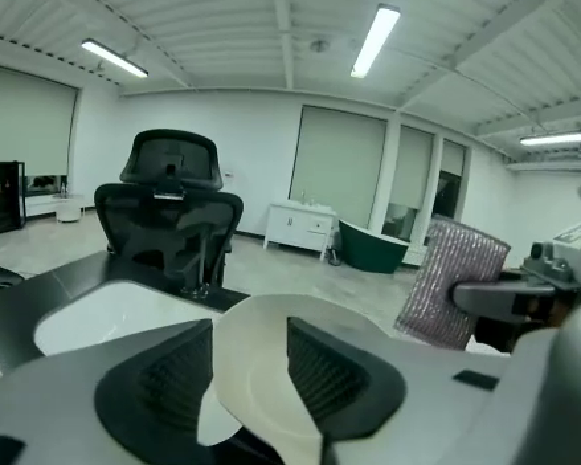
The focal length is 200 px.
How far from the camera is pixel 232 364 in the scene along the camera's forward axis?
0.26 meters

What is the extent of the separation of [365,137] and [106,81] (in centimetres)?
539.8

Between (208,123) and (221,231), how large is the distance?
3455mm

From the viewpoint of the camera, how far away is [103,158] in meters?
2.98

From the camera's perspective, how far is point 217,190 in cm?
63.3

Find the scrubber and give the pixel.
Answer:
(450,284)

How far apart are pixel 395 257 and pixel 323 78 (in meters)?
3.10

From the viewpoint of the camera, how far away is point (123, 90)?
2.82 m

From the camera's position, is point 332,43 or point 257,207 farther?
point 257,207

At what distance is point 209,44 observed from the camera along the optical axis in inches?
75.93

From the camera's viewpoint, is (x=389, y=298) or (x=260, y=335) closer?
(x=260, y=335)

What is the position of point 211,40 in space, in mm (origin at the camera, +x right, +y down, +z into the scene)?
(-926, -2557, 1843)

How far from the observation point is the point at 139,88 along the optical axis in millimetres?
2838

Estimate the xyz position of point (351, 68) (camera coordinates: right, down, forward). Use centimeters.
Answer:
(97.4, -231.6, 237.6)

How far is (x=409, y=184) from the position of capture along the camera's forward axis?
3643 mm

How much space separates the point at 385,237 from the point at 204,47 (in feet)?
13.05

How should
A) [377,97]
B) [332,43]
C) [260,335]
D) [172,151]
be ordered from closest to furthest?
[260,335], [172,151], [332,43], [377,97]

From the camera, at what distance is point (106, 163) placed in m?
3.08
